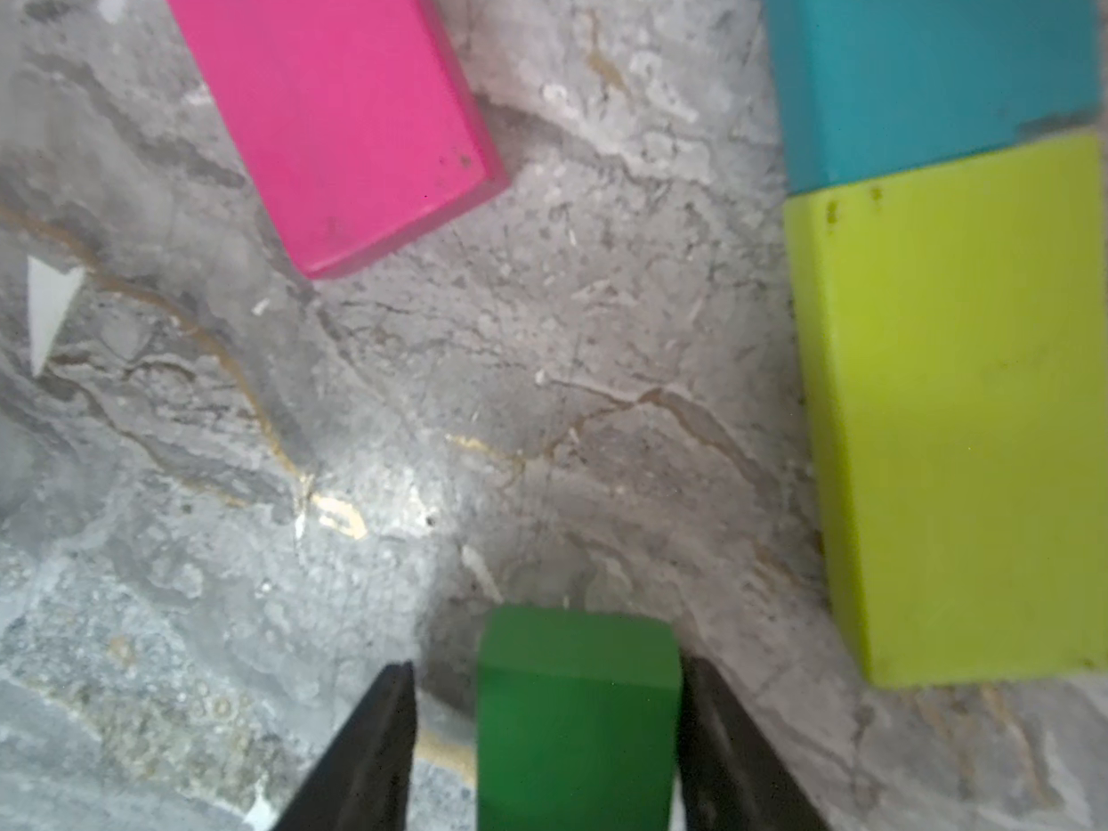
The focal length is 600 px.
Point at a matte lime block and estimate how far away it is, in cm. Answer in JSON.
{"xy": [950, 264], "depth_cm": 6.8}
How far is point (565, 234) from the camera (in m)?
0.087
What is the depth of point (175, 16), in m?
0.074
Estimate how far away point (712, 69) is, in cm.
8.1
